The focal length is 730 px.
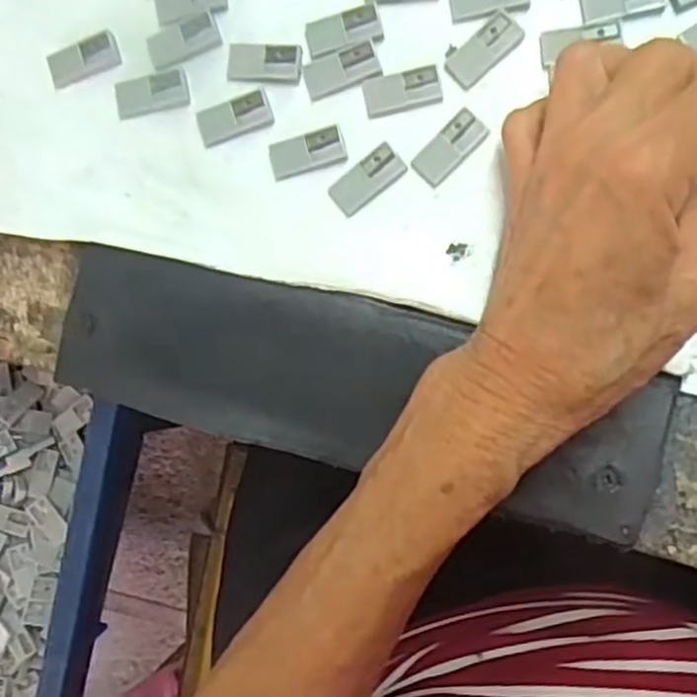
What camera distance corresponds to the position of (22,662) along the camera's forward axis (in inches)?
16.59

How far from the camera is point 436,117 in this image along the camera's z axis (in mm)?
265

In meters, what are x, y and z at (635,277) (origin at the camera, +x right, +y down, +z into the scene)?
(0.074, -0.018, 0.188)

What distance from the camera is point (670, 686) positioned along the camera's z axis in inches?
10.35

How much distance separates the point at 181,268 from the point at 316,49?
96 millimetres

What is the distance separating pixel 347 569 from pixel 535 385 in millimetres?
79

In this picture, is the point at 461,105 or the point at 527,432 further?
the point at 461,105

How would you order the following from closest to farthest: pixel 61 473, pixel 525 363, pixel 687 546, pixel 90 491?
pixel 525 363
pixel 687 546
pixel 90 491
pixel 61 473

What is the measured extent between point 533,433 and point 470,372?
2.6 cm

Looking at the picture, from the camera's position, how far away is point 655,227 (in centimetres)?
18.4

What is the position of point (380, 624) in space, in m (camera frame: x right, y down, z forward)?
(0.009, 0.081, 0.213)

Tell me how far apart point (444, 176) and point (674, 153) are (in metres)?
0.09

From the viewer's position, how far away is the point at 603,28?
0.26 m

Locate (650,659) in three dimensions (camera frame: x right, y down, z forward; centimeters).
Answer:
(11.4, 11.8, 27.5)

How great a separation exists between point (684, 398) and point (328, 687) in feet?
0.49

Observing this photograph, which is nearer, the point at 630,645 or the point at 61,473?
the point at 630,645

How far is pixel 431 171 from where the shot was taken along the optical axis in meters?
0.26

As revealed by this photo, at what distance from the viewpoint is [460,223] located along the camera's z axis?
0.857ft

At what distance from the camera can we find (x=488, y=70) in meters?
0.26

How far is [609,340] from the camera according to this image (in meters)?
0.19

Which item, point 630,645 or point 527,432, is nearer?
point 527,432

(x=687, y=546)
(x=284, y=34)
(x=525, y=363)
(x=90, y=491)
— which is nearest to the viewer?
(x=525, y=363)

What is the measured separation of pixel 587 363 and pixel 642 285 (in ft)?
0.08
